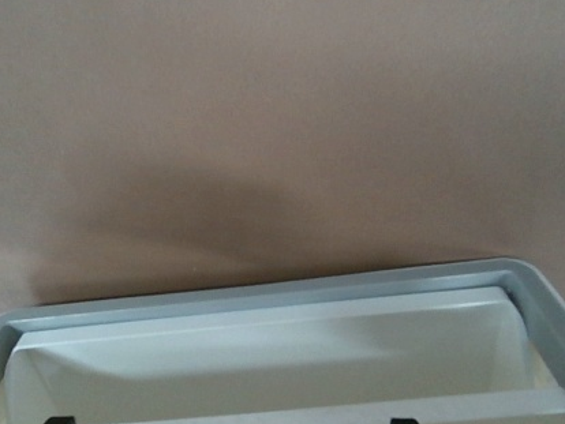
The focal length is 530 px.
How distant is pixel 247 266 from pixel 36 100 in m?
0.127

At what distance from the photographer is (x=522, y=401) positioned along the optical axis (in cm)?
20.0

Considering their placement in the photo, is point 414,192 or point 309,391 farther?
point 309,391

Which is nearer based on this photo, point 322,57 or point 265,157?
point 322,57

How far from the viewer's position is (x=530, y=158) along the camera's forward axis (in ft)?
0.803

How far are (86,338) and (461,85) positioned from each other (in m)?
0.214

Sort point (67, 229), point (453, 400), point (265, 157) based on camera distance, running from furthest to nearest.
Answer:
point (67, 229) → point (265, 157) → point (453, 400)

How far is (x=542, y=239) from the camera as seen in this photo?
265 mm

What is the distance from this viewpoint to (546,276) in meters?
0.275

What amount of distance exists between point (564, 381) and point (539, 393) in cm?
1.7

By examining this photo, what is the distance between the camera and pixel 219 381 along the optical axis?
279mm

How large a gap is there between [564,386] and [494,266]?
0.224 ft

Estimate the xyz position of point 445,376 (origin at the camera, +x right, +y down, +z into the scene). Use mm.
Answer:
(87, 88, 278)

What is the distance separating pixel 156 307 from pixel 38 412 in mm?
86

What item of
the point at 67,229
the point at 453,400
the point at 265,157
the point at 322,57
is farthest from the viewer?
the point at 67,229

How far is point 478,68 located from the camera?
0.742 ft

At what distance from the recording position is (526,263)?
262mm

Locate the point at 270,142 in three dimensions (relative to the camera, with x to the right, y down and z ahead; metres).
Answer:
(-0.005, -0.031, 0.243)

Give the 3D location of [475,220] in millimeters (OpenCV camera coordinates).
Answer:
(94, 4, 260)

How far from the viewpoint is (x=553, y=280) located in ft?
0.908

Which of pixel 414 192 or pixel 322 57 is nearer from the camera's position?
pixel 322 57

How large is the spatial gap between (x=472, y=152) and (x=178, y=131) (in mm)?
133

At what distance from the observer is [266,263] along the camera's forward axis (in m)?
0.274
